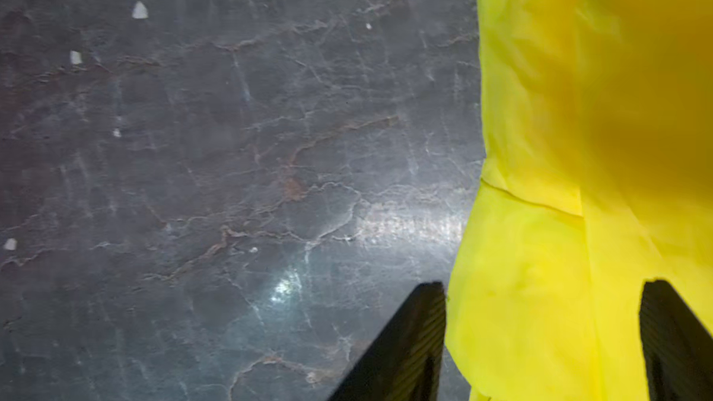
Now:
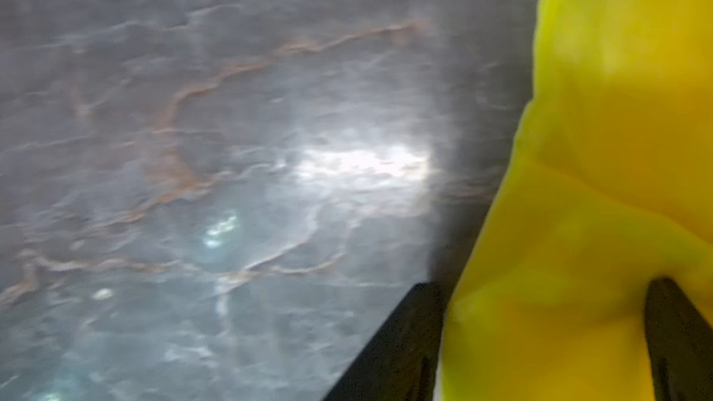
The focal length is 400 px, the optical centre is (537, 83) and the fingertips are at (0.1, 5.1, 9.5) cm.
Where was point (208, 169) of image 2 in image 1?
[307, 185]
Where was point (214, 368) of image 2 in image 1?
[300, 293]
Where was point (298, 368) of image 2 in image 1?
[341, 295]
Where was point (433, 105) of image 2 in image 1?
[406, 153]
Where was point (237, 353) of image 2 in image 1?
[312, 285]
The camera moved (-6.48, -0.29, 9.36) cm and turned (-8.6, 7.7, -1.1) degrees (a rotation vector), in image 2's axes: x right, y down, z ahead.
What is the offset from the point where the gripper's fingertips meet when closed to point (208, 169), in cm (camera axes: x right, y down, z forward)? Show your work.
Same point in image 1: (307, 185)
Lens distortion: small, but non-square pixels can throw off triangulation
Depth by eye: about 9.4 cm
Right of the camera = (x - centre x) * depth / focal length = (208 - 537) * 9.4 / 400 = -7.7 cm
Down from the camera = (y - centre y) * depth / focal length = (169 - 83) * 9.4 / 400 = 2.0 cm
From the fingertips = (right, down, depth) - fingertips = (-7.7, 2.0, 9.4) - (0.1, 5.1, 9.5) = (-7.8, -3.1, -0.1) cm
Is that point where the fingertips would close? no
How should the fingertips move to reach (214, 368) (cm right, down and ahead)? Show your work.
Same point in image 1: (300, 293)
Lens distortion: small
Without the rotation = (300, 293) rotated by (8.6, -7.7, 1.1) degrees = (236, 232)
Parallax in y = 232 - 368 = -136 px
Pixels from centre = 232 - 83 = 149 px
Depth = (focal length * move down - pixels from centre * move ahead) / parallax = (400 * (-0.29) - 149 * 9.36) / (-136) = (-116 - 1394.64) / (-136) = -1510.64 / (-136) = 11.1 cm
Right of the camera: about -9.0 cm
Down from the camera: about 7.4 cm
From the fingertips = (right, down, depth) - fingertips = (-9.0, 7.4, 11.1) - (0.1, 5.1, 9.5) = (-9.1, 2.3, 1.6) cm
Is that point where the fingertips would close? no
